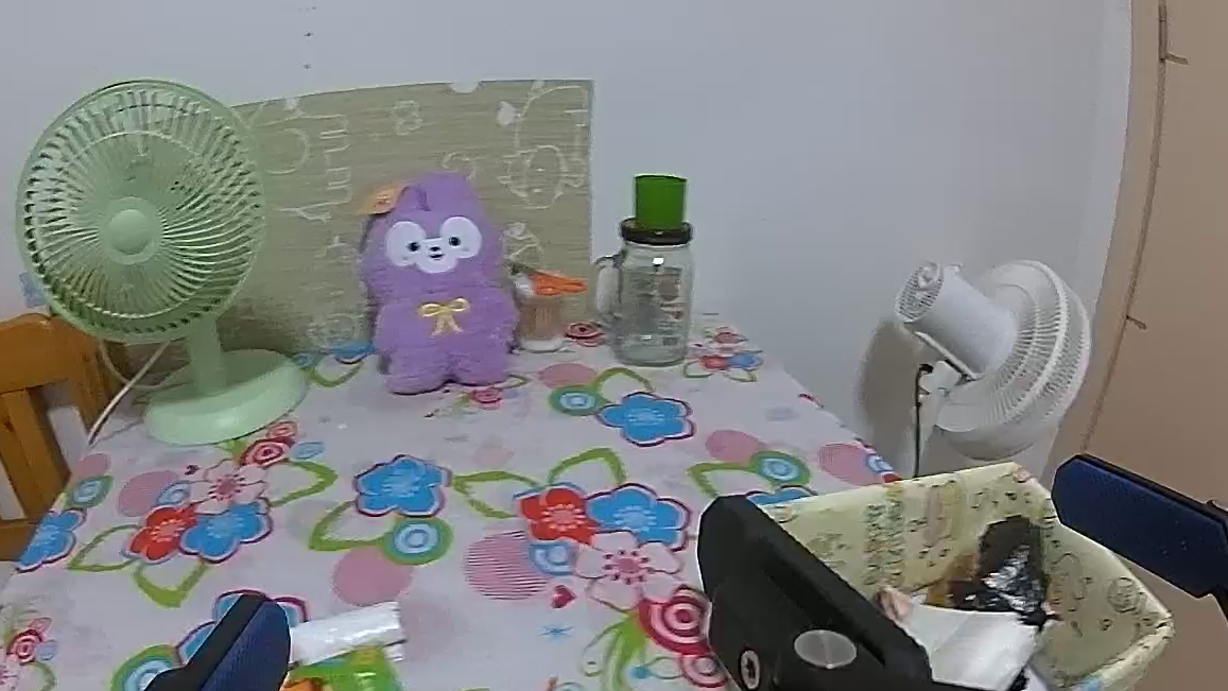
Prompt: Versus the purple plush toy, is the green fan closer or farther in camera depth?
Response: closer

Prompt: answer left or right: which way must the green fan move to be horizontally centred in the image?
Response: right

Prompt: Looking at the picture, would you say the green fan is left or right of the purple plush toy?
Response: left

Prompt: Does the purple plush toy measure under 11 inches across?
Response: yes

